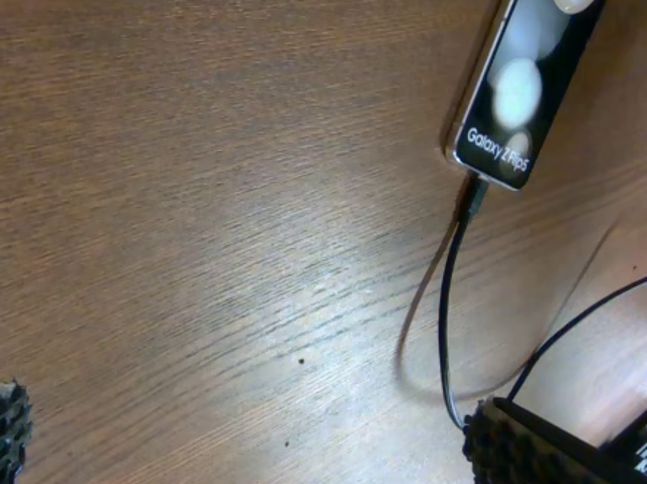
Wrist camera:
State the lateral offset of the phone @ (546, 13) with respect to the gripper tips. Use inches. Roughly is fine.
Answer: right: 6 inches
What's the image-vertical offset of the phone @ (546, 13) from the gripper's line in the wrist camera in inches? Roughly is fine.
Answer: up: 3 inches
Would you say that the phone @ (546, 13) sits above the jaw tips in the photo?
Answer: yes
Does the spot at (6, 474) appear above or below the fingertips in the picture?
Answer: below
